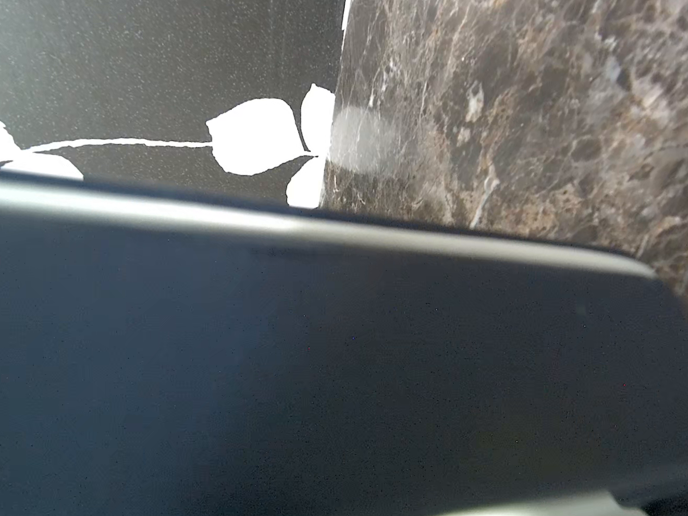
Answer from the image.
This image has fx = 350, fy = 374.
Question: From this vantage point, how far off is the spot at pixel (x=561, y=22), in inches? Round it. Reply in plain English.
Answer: The spot at pixel (x=561, y=22) appears at a camera distance of 5 inches.

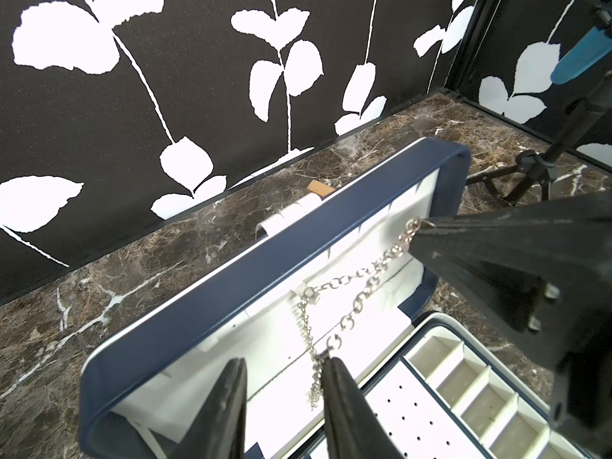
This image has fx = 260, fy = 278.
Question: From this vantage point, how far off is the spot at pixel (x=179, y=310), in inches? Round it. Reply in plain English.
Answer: The spot at pixel (x=179, y=310) appears at a camera distance of 4 inches.

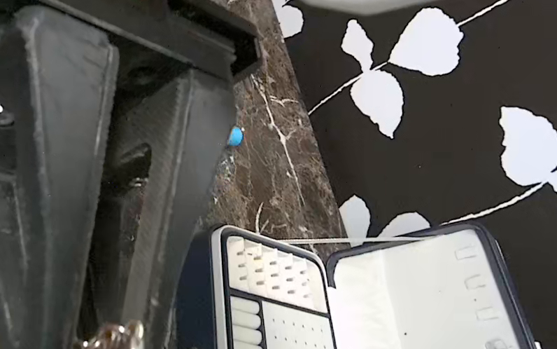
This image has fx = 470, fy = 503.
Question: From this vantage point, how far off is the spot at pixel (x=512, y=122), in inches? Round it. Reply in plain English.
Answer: The spot at pixel (x=512, y=122) appears at a camera distance of 27 inches.

